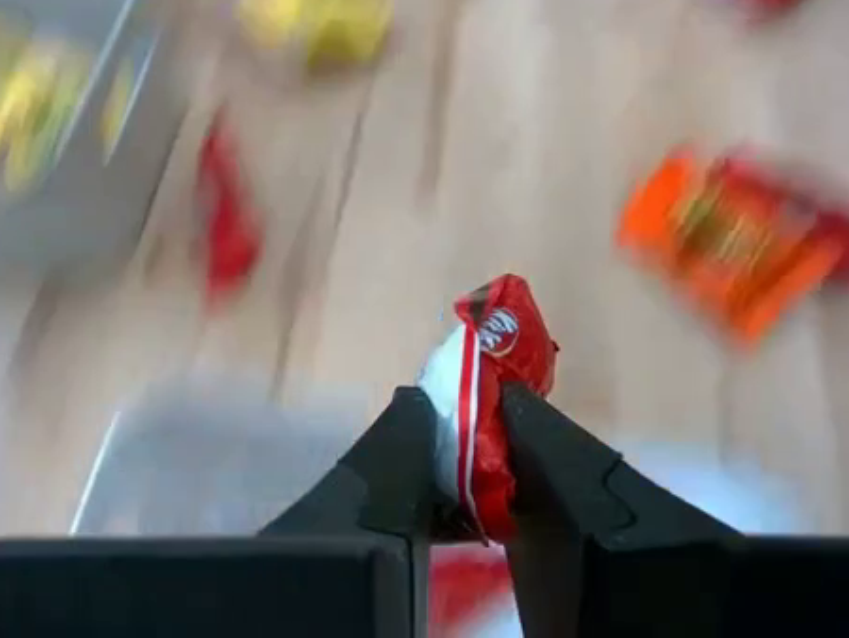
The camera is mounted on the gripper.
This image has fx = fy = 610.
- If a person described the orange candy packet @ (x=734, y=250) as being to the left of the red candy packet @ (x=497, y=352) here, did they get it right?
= no
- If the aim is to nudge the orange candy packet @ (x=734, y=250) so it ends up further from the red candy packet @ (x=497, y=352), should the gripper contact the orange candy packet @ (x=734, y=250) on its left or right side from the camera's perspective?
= left
